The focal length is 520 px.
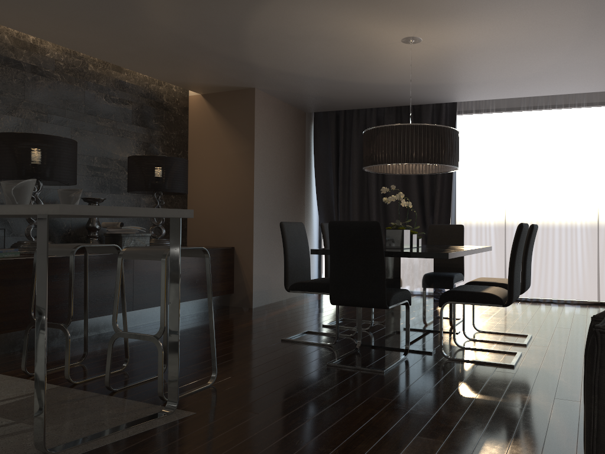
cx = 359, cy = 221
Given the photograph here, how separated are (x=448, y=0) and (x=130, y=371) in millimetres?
3238

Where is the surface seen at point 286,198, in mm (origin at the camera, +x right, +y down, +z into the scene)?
(-936, -292, 6627)

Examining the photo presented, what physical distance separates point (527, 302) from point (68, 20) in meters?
5.65

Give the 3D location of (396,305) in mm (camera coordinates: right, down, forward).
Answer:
(245, 561, 3494)

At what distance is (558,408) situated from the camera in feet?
8.79

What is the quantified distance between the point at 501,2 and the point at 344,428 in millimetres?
2970

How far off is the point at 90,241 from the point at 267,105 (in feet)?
8.32

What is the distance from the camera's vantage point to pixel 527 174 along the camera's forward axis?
6620 millimetres

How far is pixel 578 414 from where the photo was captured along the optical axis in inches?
102

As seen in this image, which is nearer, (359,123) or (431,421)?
(431,421)

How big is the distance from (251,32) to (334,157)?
3.14 m

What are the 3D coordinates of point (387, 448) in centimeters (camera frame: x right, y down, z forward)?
(12, 94, 216)

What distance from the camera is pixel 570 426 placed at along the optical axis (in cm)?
243

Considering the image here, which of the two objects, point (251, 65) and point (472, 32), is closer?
point (472, 32)

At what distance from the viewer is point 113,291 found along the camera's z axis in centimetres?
449

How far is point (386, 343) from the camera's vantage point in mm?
3962

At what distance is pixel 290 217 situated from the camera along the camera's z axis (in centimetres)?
675

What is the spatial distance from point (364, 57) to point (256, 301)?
2.96 m

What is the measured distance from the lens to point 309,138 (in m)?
7.29

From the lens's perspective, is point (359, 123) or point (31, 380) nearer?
point (31, 380)

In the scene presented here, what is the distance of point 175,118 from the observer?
6103 mm

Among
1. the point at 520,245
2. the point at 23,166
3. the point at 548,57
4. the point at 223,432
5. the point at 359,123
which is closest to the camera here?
the point at 223,432

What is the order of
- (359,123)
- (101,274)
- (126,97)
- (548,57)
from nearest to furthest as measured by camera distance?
(101,274) < (548,57) < (126,97) < (359,123)
